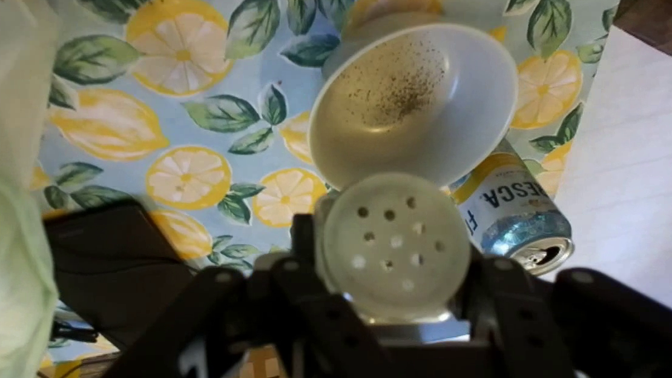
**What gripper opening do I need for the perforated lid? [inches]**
1.7 inches

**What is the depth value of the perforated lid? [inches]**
5.4 inches

